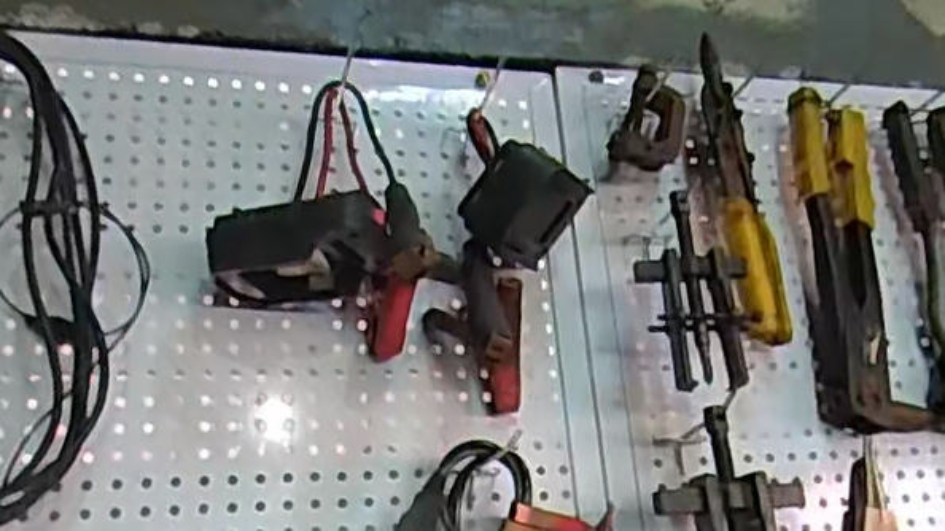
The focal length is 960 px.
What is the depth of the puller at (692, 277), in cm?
61.2
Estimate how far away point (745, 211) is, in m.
0.684
